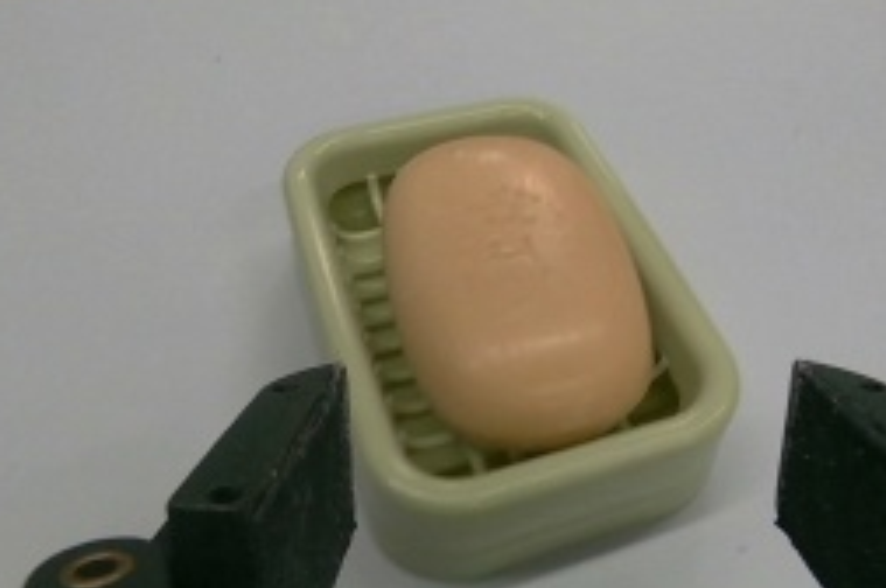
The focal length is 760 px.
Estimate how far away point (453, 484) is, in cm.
14.7
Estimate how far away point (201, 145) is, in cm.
25.3
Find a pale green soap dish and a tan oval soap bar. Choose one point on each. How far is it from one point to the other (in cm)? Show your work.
Pale green soap dish: pixel (474, 512), depth ≈ 14.7 cm
Tan oval soap bar: pixel (516, 285), depth ≈ 16.4 cm
Gap in the image plane ≈ 4.7 cm
Depth gap = 16.4 − 14.7 = 1.7 cm
Distance = √(gap in the image plane² + depth gap²) = √(4.7² + 1.7²) = 5.0 cm
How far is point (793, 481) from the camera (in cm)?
9.8
